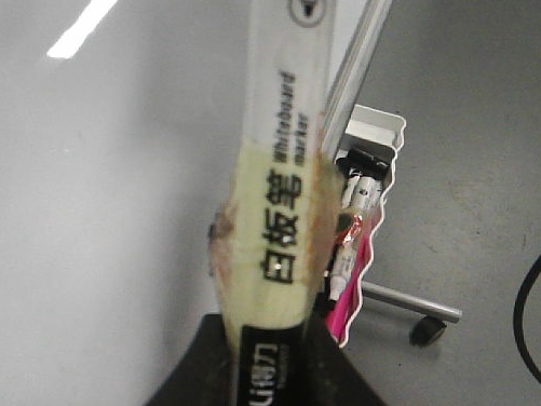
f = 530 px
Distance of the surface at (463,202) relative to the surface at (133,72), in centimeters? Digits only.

125.1

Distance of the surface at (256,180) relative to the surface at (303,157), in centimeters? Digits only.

0.9

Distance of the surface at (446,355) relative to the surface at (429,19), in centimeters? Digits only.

106.6

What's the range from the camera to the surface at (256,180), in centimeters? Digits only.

9.4

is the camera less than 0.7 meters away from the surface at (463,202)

Nope.

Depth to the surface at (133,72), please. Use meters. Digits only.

0.197

